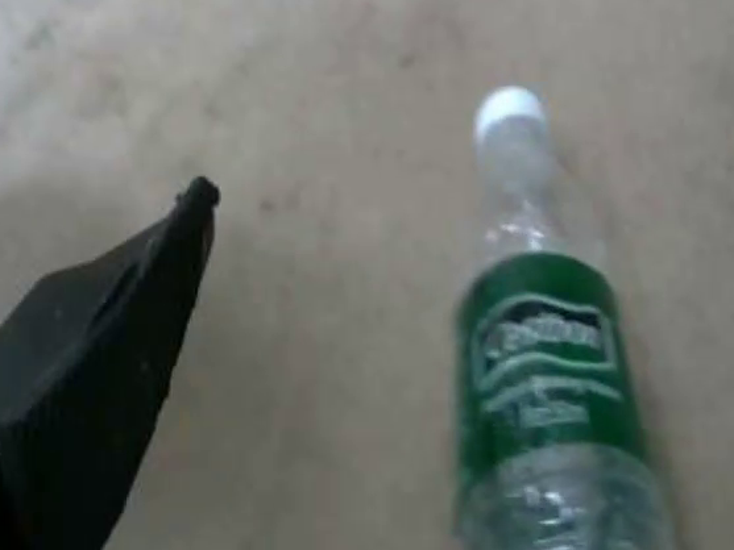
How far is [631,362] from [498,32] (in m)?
0.158

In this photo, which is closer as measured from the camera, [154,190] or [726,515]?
[726,515]

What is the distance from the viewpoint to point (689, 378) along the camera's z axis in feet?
0.684

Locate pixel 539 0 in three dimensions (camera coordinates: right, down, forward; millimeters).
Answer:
(90, -107, 324)

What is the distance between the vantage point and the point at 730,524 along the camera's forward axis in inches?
7.28

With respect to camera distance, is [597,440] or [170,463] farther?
[170,463]

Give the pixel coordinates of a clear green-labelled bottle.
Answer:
[548,374]

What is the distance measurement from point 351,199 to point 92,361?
216 mm

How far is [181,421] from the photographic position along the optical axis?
0.905 feet

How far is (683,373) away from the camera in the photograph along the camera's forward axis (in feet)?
0.689

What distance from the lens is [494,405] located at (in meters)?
0.185

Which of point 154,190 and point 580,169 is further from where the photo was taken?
point 154,190

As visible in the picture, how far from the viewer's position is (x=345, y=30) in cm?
36.3

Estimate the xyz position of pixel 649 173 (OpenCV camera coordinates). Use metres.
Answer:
(0.115, -0.031, 0.250)

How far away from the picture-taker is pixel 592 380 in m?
0.180

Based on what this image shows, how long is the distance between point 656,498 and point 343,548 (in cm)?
10.4

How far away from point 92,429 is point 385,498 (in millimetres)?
152

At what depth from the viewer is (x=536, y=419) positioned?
6.95 inches
